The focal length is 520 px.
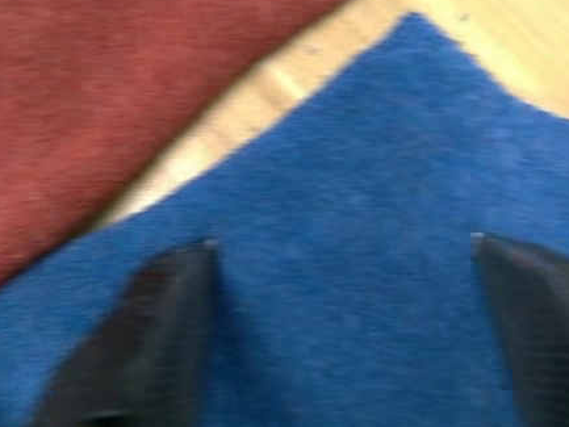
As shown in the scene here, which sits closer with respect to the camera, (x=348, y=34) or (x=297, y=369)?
(x=297, y=369)

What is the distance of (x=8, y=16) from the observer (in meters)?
0.116

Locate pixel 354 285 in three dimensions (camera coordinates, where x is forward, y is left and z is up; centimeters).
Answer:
(10.4, -1.4, -1.5)

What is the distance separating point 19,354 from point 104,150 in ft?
0.138

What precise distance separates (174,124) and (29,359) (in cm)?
5.5

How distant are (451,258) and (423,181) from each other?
0.056 ft

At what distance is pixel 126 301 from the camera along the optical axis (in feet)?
0.257

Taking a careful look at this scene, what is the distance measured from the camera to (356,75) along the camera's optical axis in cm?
12.0

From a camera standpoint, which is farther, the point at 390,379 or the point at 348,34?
the point at 348,34

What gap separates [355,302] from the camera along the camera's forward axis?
10.3cm

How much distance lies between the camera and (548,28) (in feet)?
0.440

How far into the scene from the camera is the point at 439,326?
10.1cm

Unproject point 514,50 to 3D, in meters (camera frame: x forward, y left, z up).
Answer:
(0.130, -0.060, 0.042)

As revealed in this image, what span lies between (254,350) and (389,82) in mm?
68

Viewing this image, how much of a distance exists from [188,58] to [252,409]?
0.246 ft

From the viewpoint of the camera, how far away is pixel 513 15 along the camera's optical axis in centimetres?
13.4

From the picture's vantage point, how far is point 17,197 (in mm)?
102

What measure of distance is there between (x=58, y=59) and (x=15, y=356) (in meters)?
0.062

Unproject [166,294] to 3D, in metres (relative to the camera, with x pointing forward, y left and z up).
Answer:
(0.079, 0.018, -0.012)

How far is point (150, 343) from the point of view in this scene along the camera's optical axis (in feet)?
0.230
